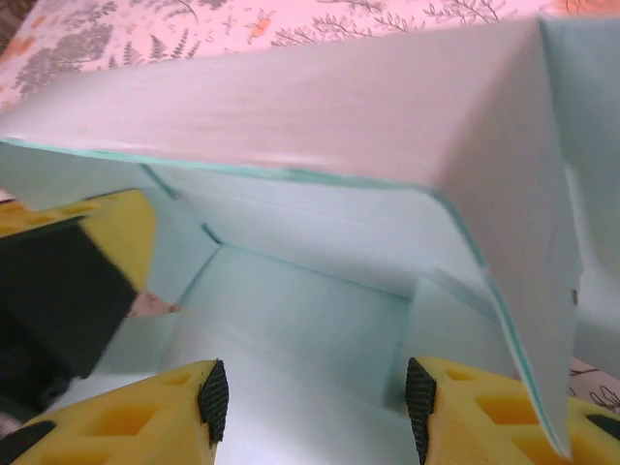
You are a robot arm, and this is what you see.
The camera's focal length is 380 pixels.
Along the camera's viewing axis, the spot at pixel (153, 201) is 16.4 cm out.
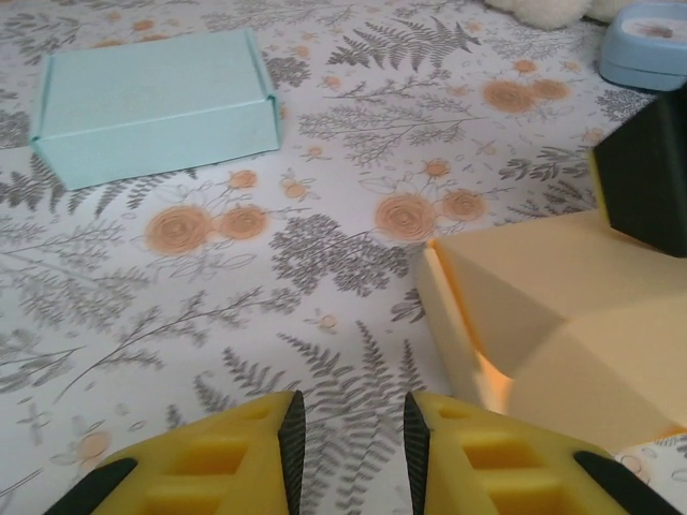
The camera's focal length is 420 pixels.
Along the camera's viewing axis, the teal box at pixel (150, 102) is 27.5 cm out.
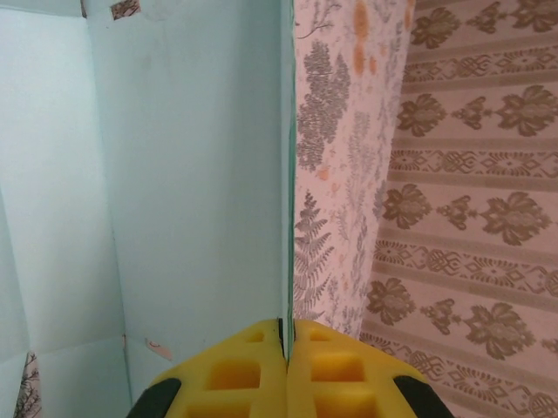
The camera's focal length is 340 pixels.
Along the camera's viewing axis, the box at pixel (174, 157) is 17.4 cm out.
